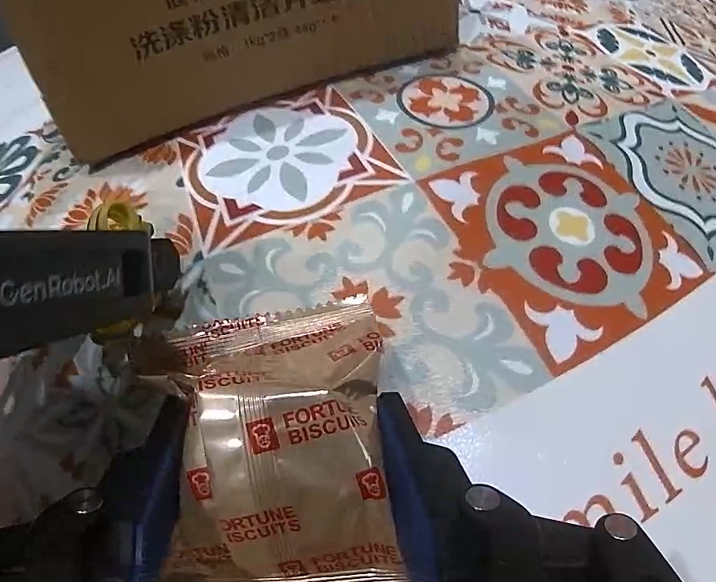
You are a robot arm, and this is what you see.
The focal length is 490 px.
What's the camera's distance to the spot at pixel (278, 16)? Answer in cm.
~20.7 cm
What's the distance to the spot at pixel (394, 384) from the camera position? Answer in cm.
~14.7 cm
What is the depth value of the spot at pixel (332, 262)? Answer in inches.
~7.0 in
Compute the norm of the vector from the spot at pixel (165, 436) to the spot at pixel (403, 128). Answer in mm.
~180 mm
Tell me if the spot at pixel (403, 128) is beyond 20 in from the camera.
no
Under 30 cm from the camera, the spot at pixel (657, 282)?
yes
